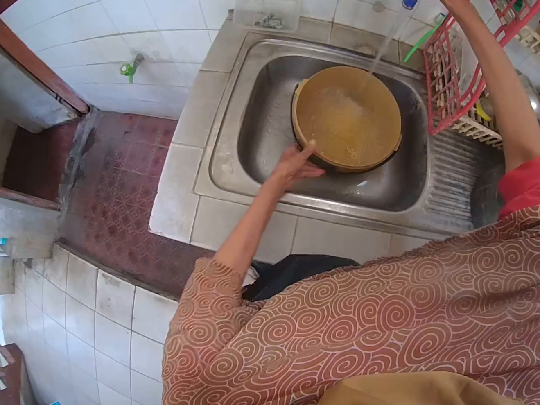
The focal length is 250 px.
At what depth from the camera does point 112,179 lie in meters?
1.480

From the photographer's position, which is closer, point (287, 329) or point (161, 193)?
point (287, 329)

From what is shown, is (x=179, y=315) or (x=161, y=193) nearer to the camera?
(x=179, y=315)

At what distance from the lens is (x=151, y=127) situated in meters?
1.528

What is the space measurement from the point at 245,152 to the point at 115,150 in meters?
1.446

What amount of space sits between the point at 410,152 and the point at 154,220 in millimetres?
644

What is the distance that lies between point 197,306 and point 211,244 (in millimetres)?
198

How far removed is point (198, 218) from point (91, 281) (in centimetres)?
136.9

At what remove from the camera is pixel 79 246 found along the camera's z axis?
4.580 feet

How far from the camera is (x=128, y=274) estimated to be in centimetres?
139.5

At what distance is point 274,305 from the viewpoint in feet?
0.905

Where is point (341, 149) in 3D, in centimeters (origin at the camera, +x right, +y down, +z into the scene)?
(17.9, -13.3, 60.8)

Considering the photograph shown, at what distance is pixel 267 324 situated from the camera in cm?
24.9

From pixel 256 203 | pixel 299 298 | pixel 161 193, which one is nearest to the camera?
pixel 299 298

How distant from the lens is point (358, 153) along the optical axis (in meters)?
0.598

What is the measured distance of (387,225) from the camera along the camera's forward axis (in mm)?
476

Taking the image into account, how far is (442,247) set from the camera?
0.230 m

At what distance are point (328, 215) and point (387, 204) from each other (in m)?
0.198

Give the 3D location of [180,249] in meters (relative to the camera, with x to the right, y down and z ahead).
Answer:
(-0.503, 0.267, 1.347)

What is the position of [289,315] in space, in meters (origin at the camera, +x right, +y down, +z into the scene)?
(0.021, 0.126, 0.259)

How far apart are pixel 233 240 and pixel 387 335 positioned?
26.7 cm

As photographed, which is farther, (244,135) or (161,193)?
(244,135)

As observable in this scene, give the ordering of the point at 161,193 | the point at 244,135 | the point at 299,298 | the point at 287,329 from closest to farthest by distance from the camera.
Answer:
1. the point at 287,329
2. the point at 299,298
3. the point at 161,193
4. the point at 244,135
